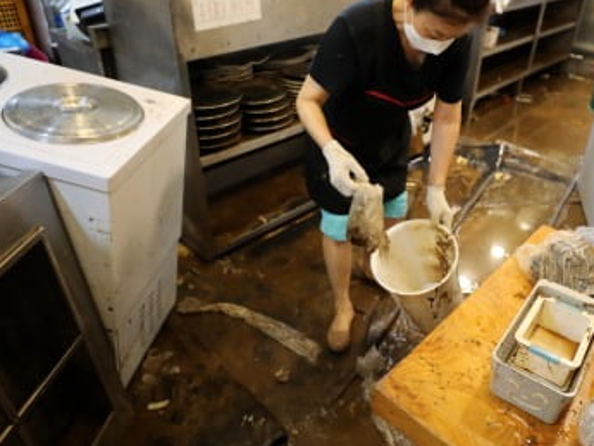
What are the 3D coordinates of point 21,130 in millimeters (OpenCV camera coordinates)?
(-709, -245, 1273)

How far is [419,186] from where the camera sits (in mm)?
2938

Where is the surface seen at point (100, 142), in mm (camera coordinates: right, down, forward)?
(-518, -219, 1292)

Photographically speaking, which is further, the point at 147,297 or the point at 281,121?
the point at 281,121

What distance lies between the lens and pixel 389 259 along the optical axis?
152 centimetres

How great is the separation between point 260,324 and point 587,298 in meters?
1.42

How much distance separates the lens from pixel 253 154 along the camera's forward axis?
3.10 m

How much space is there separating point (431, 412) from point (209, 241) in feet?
5.52

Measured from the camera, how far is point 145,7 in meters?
1.85

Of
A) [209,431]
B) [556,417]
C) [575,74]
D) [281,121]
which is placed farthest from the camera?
[575,74]

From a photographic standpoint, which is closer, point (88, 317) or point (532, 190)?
point (88, 317)

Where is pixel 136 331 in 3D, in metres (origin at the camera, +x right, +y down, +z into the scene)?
(-0.57, 0.39, 1.78)

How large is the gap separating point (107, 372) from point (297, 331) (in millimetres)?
763

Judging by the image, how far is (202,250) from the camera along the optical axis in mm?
2394

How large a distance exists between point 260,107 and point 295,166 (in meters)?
0.94

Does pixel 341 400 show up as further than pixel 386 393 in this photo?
Yes

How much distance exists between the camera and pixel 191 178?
2.17 meters

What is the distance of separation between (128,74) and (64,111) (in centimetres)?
91

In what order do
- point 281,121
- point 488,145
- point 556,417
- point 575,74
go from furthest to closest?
point 575,74
point 488,145
point 281,121
point 556,417

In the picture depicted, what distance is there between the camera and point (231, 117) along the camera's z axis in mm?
2278

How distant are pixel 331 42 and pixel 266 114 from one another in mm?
1089

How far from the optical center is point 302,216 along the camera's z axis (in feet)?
8.95

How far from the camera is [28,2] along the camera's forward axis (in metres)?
3.77
